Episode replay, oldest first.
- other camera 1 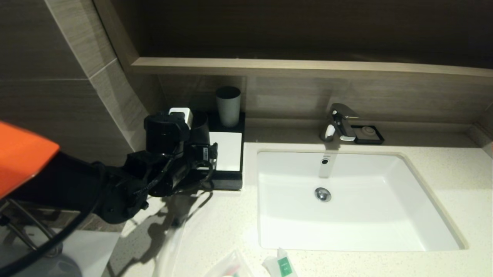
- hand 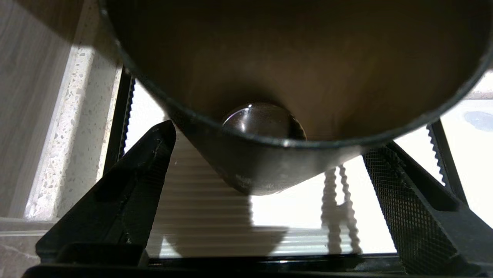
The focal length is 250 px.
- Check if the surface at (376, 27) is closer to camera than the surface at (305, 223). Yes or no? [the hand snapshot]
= Yes
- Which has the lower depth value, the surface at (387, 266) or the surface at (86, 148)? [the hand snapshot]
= surface at (387, 266)
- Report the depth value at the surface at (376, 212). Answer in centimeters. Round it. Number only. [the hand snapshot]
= 14
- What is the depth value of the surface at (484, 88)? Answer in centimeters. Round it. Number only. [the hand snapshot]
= 26
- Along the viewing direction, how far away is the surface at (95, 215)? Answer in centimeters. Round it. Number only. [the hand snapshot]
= 7
